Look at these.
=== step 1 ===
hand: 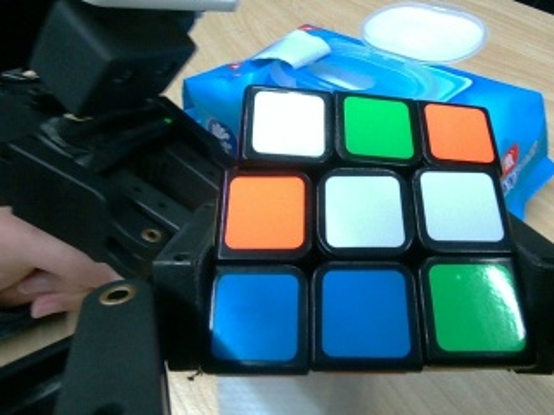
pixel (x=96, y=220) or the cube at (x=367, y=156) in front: cube at (x=367, y=156)
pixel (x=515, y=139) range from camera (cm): 18.0
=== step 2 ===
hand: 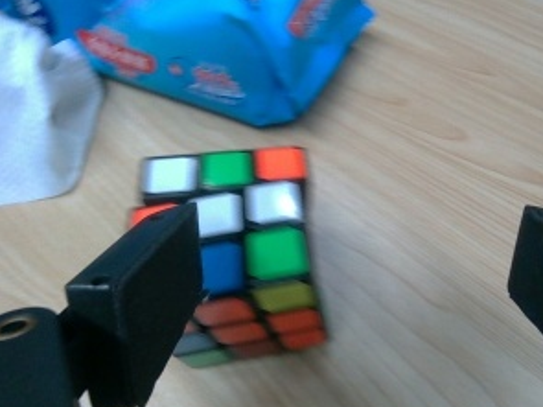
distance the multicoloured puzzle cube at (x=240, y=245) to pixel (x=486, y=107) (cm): 18.6
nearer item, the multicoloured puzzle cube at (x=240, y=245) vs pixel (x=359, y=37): multicoloured puzzle cube at (x=240, y=245)
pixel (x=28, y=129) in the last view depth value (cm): 21.9
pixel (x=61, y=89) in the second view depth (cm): 23.0
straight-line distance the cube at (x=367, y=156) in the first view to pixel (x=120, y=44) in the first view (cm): 8.8
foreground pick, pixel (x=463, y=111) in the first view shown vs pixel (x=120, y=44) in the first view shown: pixel (x=463, y=111) in the first view shown
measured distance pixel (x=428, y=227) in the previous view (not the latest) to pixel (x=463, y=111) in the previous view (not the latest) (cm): 2.6
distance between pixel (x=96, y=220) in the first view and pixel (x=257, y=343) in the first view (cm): 8.4
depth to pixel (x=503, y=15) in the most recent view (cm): 28.6
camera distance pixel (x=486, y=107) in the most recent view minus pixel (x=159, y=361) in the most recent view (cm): 15.1
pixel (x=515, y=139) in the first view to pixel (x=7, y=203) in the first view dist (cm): 22.0
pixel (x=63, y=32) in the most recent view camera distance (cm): 25.3
